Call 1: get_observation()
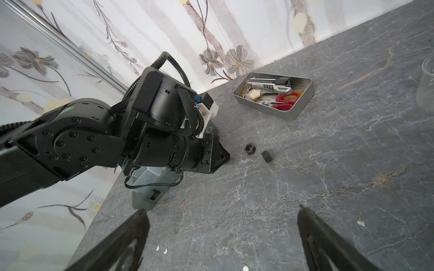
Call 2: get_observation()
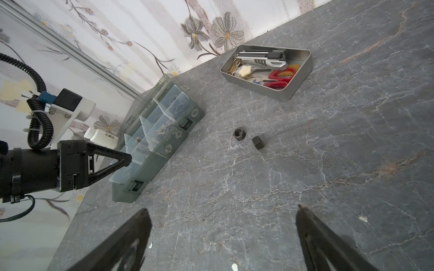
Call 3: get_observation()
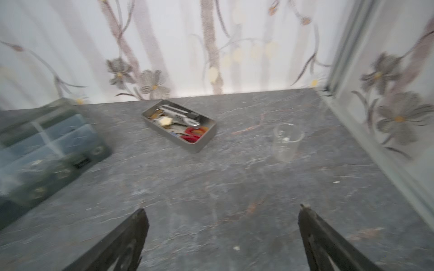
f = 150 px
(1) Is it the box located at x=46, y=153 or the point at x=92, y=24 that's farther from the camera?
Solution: the point at x=92, y=24
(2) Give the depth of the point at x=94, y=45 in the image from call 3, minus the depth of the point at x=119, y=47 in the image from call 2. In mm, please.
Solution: -154mm
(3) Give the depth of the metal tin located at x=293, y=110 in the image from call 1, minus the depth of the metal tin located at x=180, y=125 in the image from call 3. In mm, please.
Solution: -106mm
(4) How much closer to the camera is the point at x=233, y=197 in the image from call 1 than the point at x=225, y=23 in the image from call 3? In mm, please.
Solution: 125mm
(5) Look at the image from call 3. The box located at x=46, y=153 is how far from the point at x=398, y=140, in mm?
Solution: 747mm
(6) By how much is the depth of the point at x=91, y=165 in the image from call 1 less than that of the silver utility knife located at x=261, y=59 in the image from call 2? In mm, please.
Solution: 164mm
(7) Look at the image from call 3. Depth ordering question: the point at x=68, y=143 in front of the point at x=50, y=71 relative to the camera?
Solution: yes
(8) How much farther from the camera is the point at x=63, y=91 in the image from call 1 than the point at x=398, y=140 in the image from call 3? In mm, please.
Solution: 289mm
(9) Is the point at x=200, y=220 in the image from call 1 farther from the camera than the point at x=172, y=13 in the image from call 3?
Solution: no
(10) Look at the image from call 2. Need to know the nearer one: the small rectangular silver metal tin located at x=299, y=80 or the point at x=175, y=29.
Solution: the small rectangular silver metal tin located at x=299, y=80
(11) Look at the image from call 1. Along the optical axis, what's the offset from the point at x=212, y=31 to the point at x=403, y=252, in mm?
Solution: -333mm
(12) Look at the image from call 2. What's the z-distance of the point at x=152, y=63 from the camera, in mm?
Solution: 635mm
